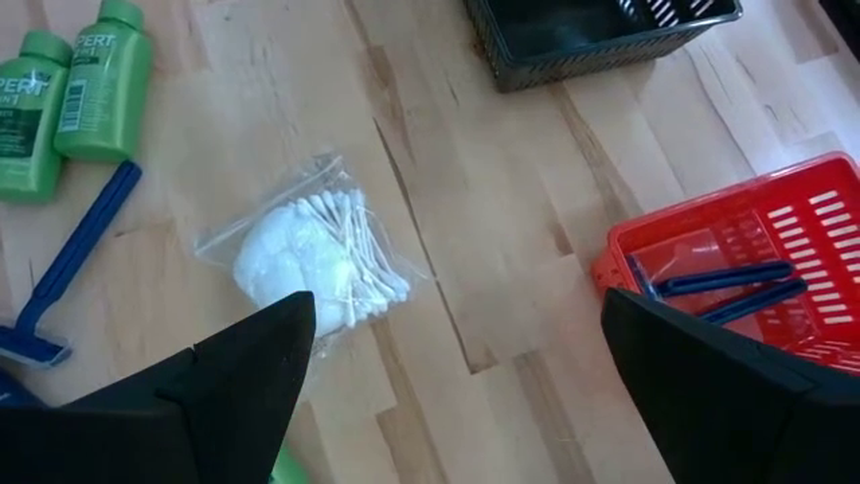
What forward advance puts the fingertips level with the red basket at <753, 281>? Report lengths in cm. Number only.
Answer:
14.3
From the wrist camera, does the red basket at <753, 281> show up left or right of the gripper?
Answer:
right
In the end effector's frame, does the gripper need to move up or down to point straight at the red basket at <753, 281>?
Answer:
down
